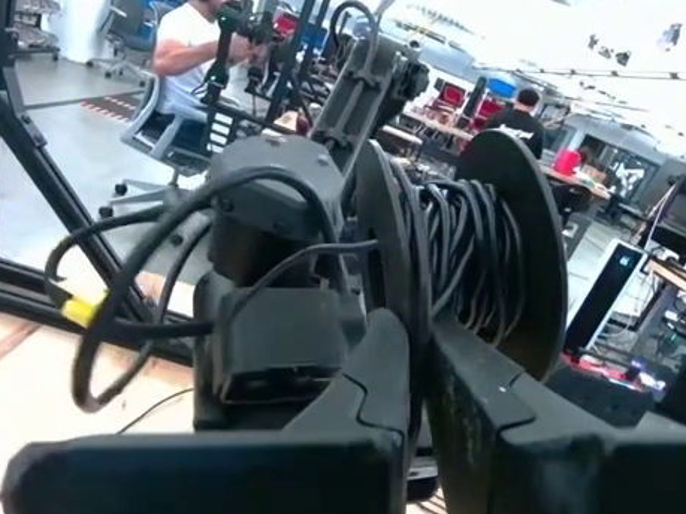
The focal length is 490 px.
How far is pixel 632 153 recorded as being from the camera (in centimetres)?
445.5

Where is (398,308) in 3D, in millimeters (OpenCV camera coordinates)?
(12, 11, 100)

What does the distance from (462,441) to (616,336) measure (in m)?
3.891

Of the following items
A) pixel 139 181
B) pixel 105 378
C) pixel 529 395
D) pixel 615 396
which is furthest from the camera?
pixel 139 181

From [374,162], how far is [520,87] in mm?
5036

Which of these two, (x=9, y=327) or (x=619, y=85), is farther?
(x=619, y=85)

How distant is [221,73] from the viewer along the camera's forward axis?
6.764 feet

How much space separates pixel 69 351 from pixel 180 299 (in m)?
0.170

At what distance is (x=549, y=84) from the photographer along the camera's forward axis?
471.3 cm

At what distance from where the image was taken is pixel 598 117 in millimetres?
4641

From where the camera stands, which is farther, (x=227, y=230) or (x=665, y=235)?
(x=665, y=235)

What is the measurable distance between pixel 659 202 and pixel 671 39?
69.08 inches

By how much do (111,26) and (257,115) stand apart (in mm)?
3906

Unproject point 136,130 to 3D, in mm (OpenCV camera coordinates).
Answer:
(-922, -567, 2198)

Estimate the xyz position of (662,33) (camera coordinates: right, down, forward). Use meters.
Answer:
(2.916, -2.036, 4.219)

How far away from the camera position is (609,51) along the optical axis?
4.457 meters

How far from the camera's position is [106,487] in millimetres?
35

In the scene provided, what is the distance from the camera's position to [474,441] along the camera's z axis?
6.6 centimetres

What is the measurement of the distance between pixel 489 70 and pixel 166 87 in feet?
11.822

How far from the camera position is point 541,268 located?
10.9 cm

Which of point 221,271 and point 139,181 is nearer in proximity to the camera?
point 221,271

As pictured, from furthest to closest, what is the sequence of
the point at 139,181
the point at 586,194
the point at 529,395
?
the point at 586,194 → the point at 139,181 → the point at 529,395

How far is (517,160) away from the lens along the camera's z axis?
0.115 metres
